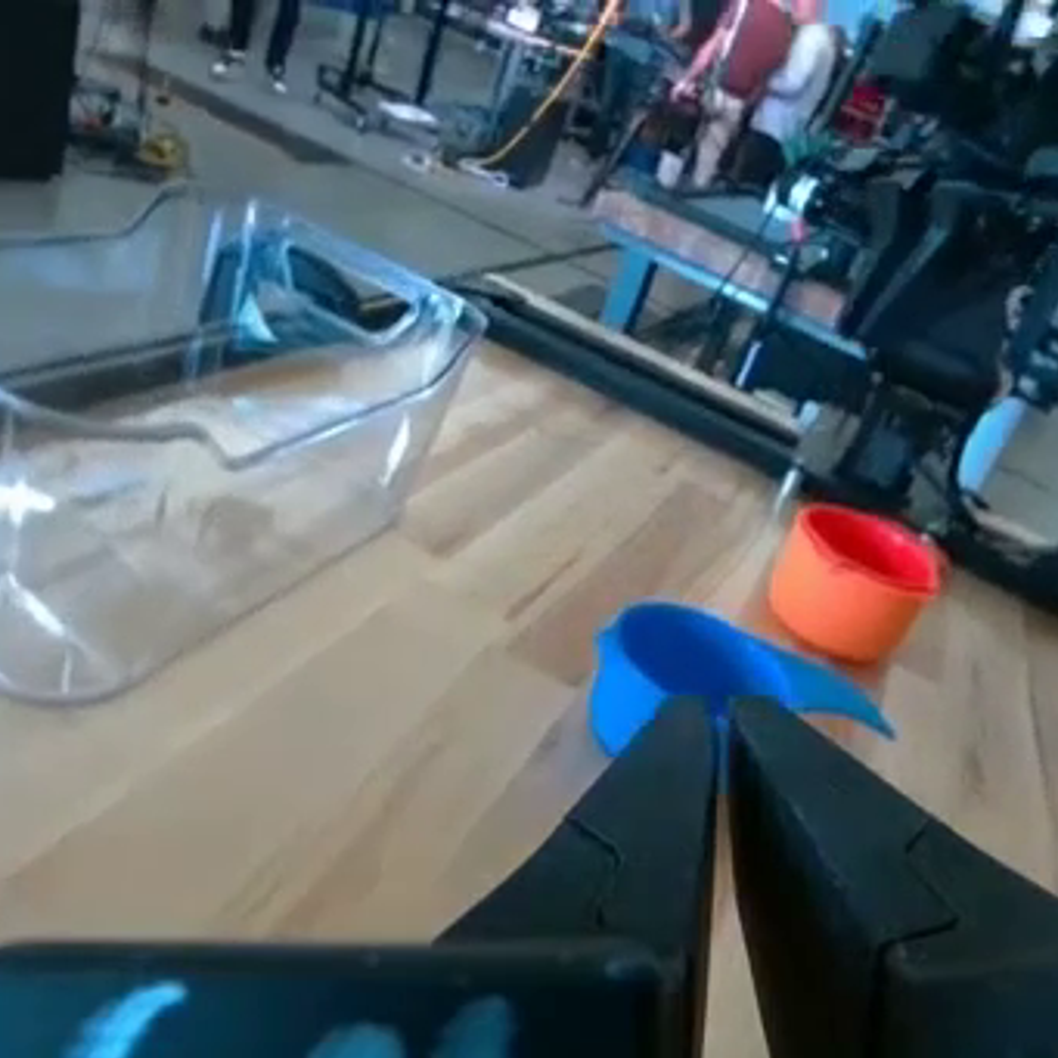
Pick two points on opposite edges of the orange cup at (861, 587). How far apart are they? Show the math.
Real size ≈ 7.9 cm
Opposite edges: (784, 549), (917, 616)
Size in pixels = sqrt((917 - 784)^2 + (616 - 549)^2) = 149 px
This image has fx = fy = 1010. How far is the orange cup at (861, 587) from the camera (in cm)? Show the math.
Depth = focal length * real size / size in pixels = 1010 * 7.9 / 149 = 53.6 cm
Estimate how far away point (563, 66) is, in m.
4.339
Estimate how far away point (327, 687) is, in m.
0.375
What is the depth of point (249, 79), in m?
4.796
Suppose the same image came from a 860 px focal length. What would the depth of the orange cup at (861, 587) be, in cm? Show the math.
Depth = focal length * real size / size in pixels = 860 * 7.9 / 149 = 45.6 cm
